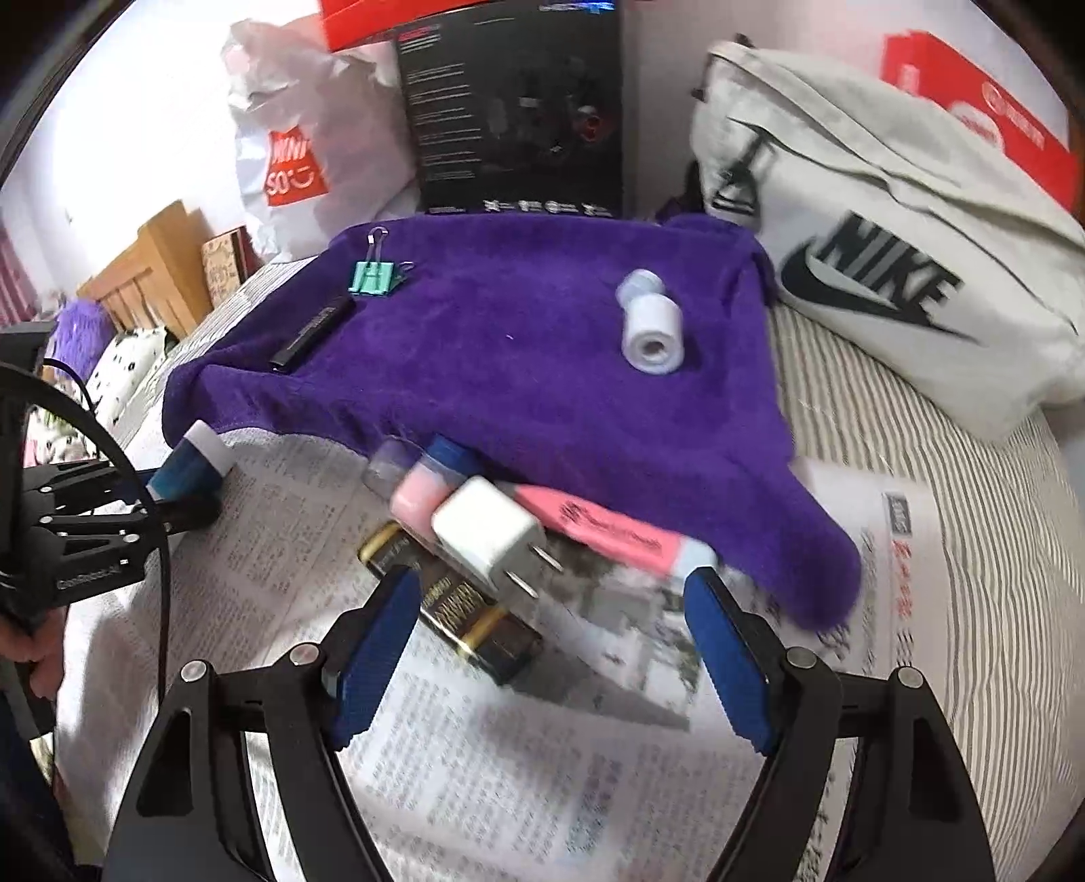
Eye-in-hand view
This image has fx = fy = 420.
Pushing a blind up over this picture from the bottom, which disappears first: the white charger plug or the white roll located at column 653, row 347? -> the white charger plug
Compared with panning right, does panning the camera left carry less or more chance of the Nike bag located at column 872, row 218 blocking the middle of the view? -> less
